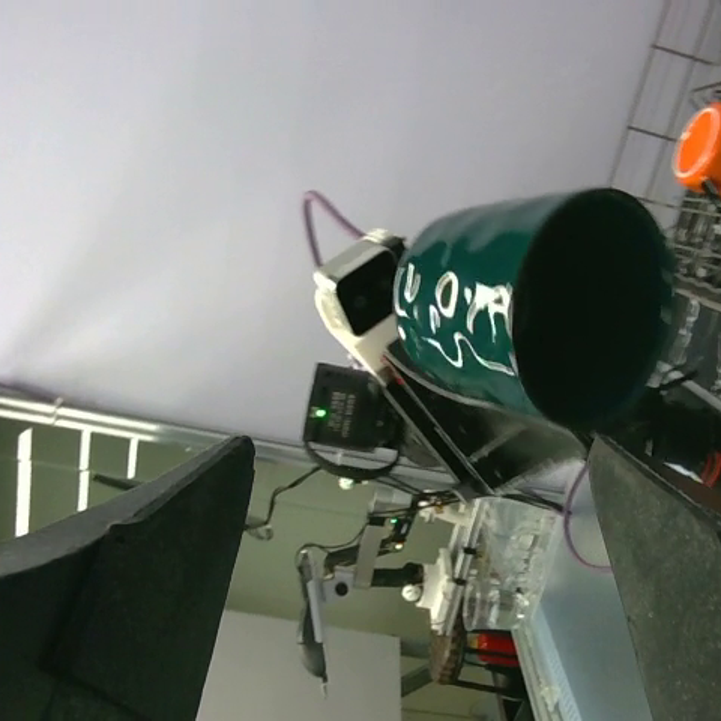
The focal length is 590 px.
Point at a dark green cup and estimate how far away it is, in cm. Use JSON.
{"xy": [553, 329], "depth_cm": 26.9}
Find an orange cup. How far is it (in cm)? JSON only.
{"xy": [711, 164], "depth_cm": 55.7}
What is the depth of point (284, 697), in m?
2.478
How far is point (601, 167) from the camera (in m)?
0.814
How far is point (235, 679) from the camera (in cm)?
249.2
